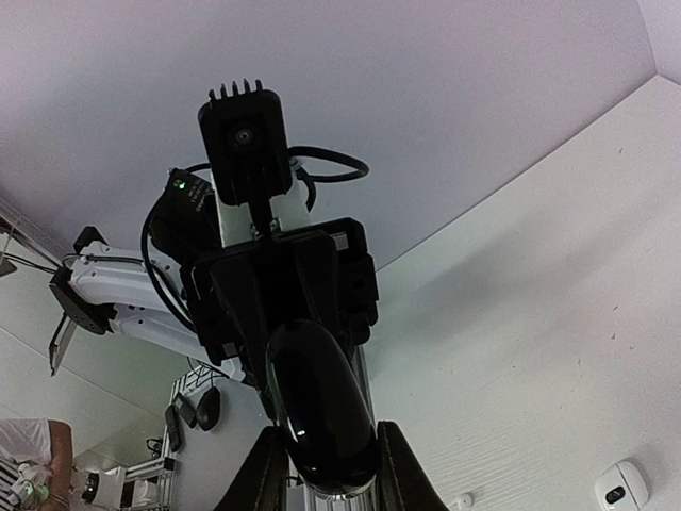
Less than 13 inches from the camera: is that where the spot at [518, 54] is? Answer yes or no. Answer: no
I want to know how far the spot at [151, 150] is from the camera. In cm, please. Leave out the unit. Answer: 47.7
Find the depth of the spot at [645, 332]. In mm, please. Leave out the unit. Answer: 285
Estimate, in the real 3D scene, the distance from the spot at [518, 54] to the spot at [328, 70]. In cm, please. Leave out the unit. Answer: 27.4
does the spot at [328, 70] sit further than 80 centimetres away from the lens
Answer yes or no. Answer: no
